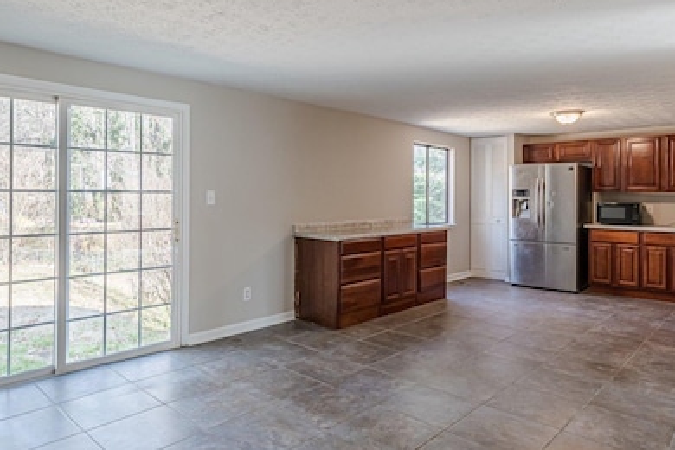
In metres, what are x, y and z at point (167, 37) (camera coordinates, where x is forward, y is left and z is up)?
(3.05, 1.11, 1.22)

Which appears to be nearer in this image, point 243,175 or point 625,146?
point 243,175

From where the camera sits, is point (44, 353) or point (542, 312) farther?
point (542, 312)

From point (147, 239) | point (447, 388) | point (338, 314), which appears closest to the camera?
point (447, 388)

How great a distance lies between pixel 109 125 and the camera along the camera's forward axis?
3791mm

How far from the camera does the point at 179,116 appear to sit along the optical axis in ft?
13.7

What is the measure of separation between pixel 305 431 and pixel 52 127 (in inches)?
109

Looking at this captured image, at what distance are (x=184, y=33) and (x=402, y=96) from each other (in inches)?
95.2

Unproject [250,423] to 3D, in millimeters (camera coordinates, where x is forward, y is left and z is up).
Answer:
(2883, 512, -1146)

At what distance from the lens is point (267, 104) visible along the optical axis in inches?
191

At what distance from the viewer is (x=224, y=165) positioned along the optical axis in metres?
4.51

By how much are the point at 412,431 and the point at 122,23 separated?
9.56ft

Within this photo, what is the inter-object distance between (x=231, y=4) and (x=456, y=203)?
19.1 ft

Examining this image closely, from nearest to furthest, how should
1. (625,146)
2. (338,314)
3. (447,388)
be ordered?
(447,388), (338,314), (625,146)

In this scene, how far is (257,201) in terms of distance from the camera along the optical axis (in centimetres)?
482

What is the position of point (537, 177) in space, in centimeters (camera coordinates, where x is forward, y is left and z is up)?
(696, -287, 70)

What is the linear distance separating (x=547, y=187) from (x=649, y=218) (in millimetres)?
1524

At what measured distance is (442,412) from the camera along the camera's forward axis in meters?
3.05

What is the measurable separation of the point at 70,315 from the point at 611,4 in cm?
408

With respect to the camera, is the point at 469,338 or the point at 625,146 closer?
the point at 469,338

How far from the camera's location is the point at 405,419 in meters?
2.95

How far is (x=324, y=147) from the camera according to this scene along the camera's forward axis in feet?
18.0

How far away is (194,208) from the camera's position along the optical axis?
169 inches
